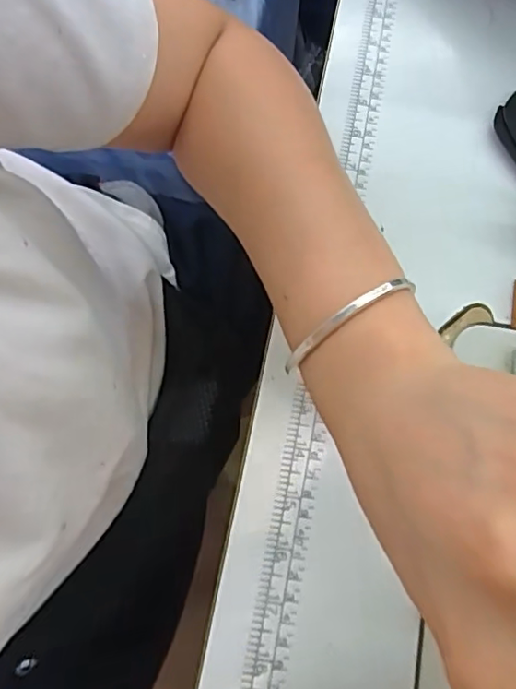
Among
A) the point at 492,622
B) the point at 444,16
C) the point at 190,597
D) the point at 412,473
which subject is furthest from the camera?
the point at 190,597

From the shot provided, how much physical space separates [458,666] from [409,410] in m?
0.061

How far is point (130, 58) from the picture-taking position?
0.745 ft

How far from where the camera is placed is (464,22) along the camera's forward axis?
34.1cm

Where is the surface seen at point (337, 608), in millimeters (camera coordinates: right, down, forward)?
(50, 132, 354)

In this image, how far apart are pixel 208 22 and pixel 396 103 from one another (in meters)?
0.158

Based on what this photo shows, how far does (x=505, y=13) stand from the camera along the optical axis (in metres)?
0.338

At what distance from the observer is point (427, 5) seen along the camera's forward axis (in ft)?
1.138

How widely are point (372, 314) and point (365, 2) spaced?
289 millimetres

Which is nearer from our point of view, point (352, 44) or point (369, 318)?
point (369, 318)

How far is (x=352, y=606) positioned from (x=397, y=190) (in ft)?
0.787

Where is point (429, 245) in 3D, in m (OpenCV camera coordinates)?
(0.116, -0.066, 0.350)

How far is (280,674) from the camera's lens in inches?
13.92

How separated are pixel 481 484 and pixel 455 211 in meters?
0.243

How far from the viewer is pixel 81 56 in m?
0.210

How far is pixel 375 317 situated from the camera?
0.682 ft

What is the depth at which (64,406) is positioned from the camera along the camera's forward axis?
266 millimetres

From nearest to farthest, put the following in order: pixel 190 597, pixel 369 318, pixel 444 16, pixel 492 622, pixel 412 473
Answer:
pixel 492 622, pixel 412 473, pixel 369 318, pixel 444 16, pixel 190 597

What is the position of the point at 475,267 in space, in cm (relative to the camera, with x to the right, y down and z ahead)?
(14.4, -5.1, 34.4)

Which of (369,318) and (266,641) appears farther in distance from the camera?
(266,641)

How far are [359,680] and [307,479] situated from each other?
9.8 cm

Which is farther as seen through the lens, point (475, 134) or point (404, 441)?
point (475, 134)

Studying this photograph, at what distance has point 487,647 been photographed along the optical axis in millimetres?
139
